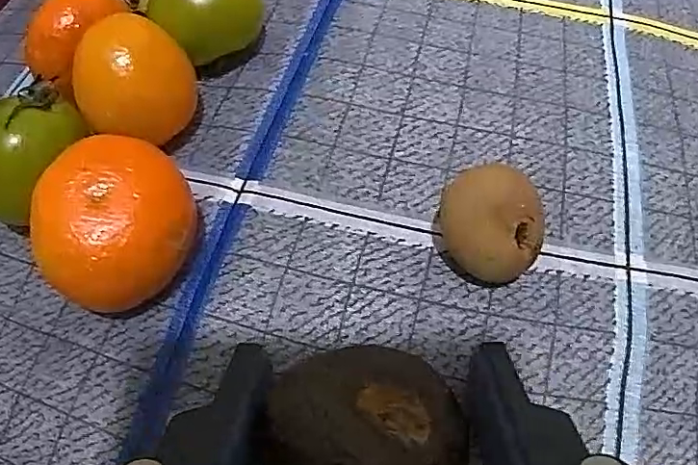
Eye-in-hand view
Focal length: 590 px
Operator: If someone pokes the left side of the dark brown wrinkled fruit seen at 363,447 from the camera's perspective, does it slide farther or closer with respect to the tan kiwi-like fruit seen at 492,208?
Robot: closer
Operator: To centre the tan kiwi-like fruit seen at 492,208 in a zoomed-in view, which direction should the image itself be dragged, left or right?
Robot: left
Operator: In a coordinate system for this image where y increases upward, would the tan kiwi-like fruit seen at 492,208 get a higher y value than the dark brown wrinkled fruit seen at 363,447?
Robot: yes
